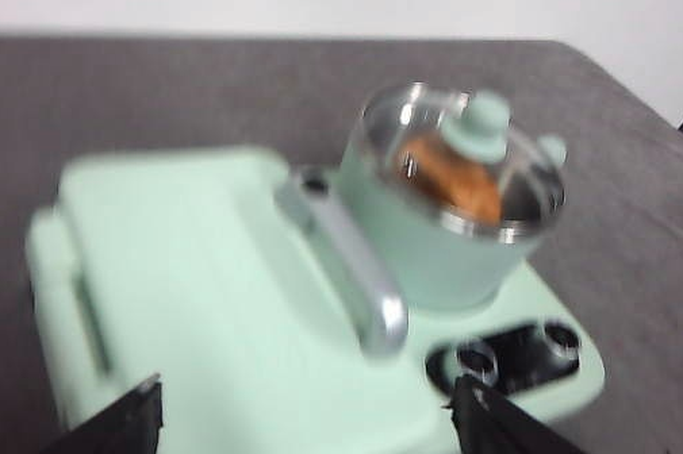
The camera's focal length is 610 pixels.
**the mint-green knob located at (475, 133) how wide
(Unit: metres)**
Roughly 0.043 metres.

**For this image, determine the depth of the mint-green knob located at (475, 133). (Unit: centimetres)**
Roughly 41.4 centimetres.

